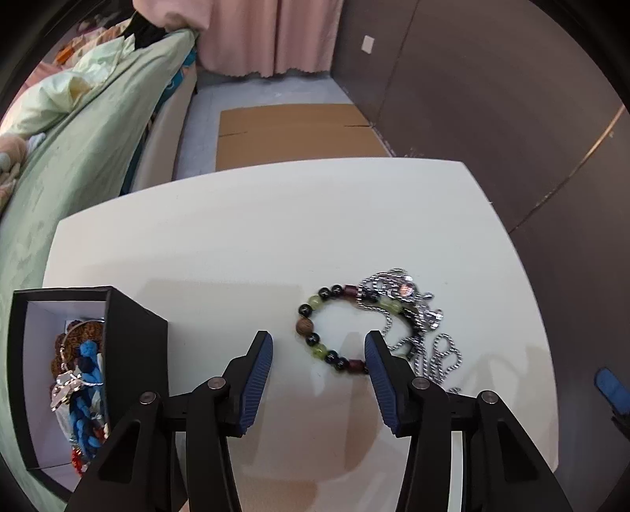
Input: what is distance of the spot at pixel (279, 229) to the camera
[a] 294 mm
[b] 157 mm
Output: [b] 157 mm
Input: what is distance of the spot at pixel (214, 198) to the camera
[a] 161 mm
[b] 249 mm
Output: [a] 161 mm
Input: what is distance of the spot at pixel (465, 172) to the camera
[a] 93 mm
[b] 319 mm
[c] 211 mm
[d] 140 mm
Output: [c] 211 mm
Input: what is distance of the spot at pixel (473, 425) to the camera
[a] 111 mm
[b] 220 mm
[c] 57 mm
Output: [c] 57 mm
